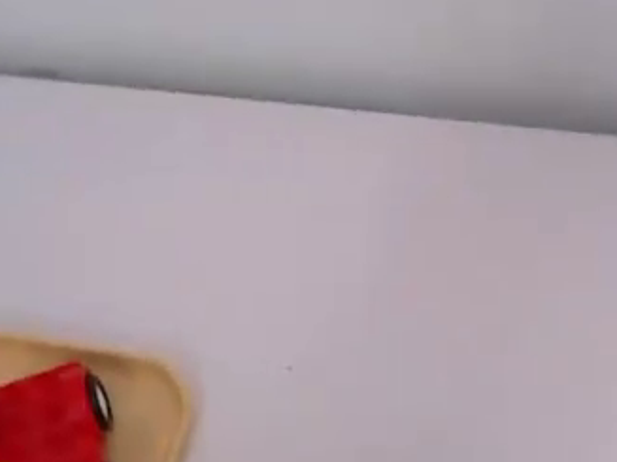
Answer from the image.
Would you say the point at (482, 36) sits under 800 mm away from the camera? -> Yep.
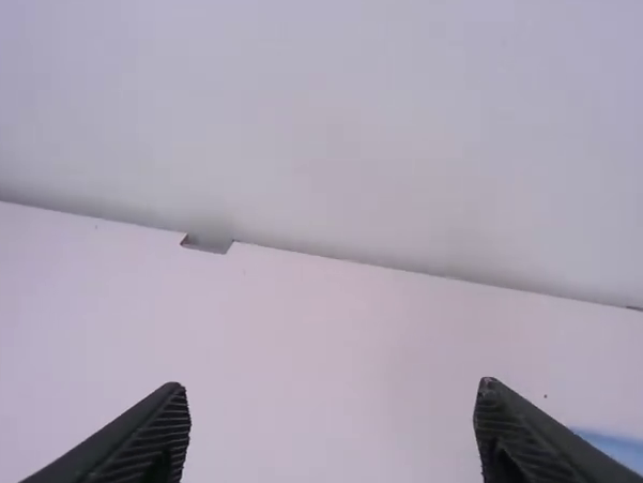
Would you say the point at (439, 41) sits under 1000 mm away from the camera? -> Yep.
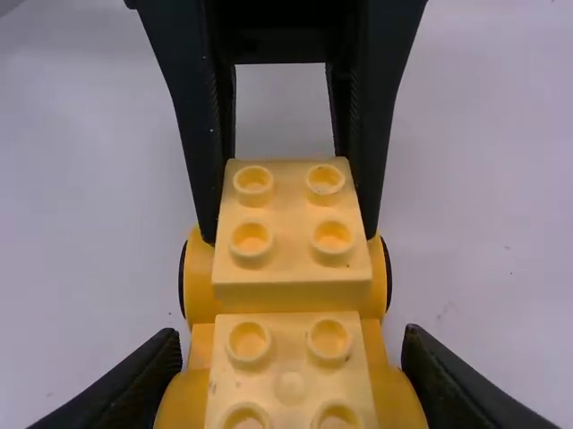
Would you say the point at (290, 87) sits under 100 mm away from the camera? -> Nope.
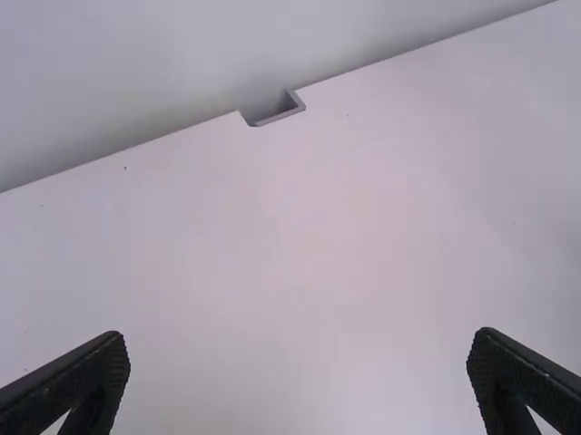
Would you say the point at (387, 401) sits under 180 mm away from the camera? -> Nope.
